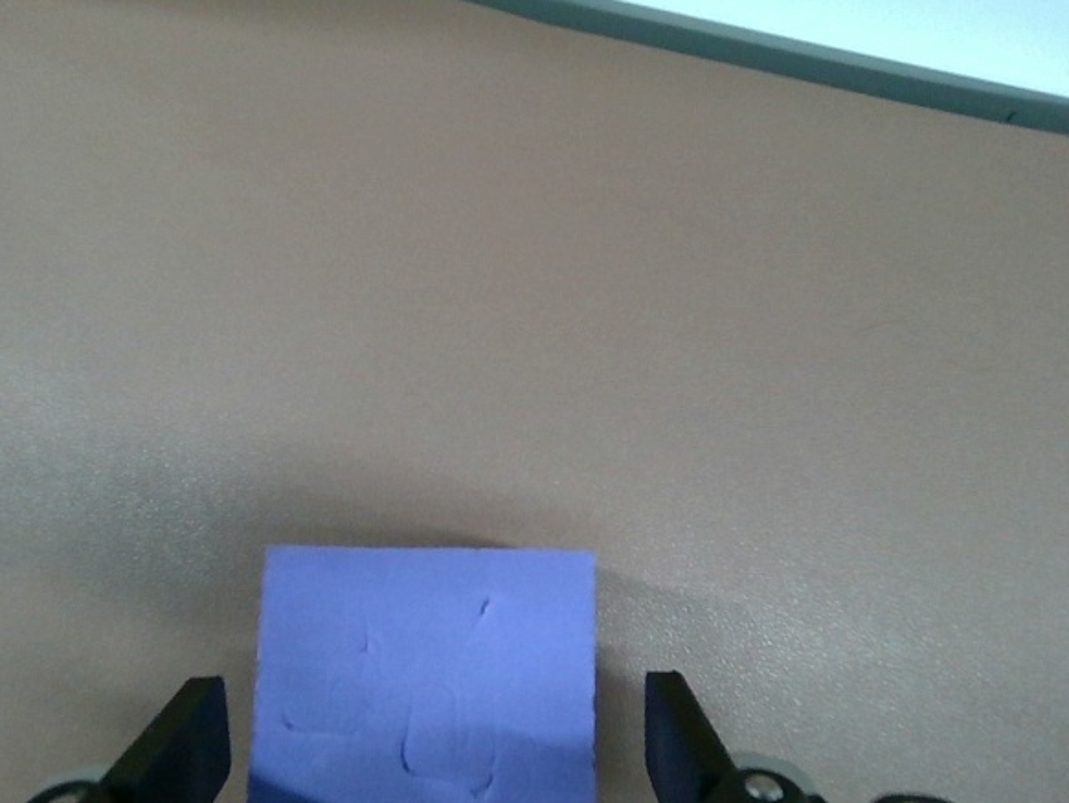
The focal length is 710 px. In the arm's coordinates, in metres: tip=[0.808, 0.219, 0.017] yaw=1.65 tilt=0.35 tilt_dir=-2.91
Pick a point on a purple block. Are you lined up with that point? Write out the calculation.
Purple block: pixel (427, 701)
Going straight down, the gripper lands at: (439, 684)
Gap right in the picture ≈ 0.002 m
Gap up in the picture ≈ 0.002 m
Picture right, in the arm's axes = (cos(yaw), sin(yaw)) = (cos(1.65), sin(1.65)) = (-0.079, 0.997)
Picture up, in the arm's axes = (-sin(yaw), cos(yaw)) = (-0.997, -0.079)
Move = gap right · picture right + gap up · picture up = 0.002 · (-0.079, 0.997) + 0.002 · (-0.997, -0.079) = (-0.002, 0.002) m
Goal = tip + move = (0.808, 0.219) + (-0.002, 0.002) = (0.806, 0.221) m
Length of the move = √((-0.002)² + 0.002²) = 0.003 m
Lined up (within 0.02 m)? 0.003 < 0.02, so yes
